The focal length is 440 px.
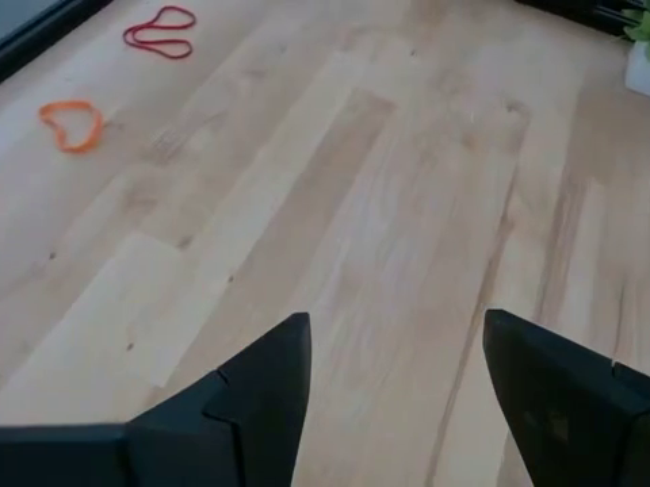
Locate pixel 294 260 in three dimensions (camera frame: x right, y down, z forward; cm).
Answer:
(-2.4, 1.4, 36.2)

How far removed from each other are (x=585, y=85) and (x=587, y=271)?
26.6 centimetres

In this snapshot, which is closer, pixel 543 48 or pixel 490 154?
pixel 490 154

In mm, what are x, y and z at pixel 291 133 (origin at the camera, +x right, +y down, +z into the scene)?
(-32, -108, 434)

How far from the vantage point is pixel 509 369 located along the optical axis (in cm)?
8.9

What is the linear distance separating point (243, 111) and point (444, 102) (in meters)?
0.216

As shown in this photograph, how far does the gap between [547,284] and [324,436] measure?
0.226 meters

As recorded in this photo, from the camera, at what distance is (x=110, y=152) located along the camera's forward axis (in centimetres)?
40.5

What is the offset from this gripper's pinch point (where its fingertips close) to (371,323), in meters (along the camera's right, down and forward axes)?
(0.019, 0.042, 0.229)

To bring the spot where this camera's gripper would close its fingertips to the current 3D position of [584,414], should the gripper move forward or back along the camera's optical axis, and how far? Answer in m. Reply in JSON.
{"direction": "back", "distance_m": 0.044}

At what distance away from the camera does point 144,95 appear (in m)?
0.443

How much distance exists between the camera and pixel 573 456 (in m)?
0.068

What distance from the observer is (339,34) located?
51.8 centimetres

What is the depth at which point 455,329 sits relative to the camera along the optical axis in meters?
0.340

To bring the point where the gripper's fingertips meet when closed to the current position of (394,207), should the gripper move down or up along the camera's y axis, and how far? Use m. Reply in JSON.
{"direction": "up", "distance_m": 0.053}

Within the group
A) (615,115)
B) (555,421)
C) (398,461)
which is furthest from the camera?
(615,115)

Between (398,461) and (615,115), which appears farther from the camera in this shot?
(615,115)

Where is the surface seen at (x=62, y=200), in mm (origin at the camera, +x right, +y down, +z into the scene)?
(-215, -35, 375)

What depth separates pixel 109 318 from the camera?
326mm

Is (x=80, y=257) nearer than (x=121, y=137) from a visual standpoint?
Yes

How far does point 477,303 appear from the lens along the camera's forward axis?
0.352 m

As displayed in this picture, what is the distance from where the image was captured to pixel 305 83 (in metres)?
0.471

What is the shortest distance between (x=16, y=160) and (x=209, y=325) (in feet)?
0.759

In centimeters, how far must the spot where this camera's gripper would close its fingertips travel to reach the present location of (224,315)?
24.5

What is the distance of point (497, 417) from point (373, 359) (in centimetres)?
9.9

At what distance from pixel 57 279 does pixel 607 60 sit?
0.650m

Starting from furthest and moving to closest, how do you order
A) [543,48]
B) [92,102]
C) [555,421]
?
1. [543,48]
2. [92,102]
3. [555,421]
